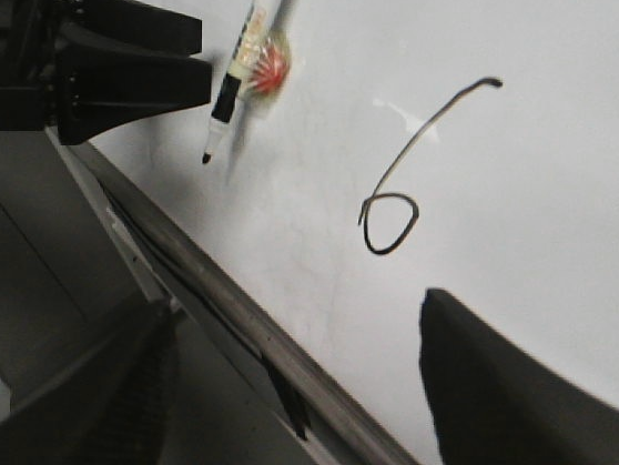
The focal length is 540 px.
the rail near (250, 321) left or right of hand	Left
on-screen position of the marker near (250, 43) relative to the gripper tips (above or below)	Above
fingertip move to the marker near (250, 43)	3cm to the left, 4cm up, 23cm forward
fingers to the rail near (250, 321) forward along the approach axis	19cm
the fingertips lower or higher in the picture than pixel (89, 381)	Higher
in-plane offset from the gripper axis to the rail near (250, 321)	3cm to the left, 13cm down
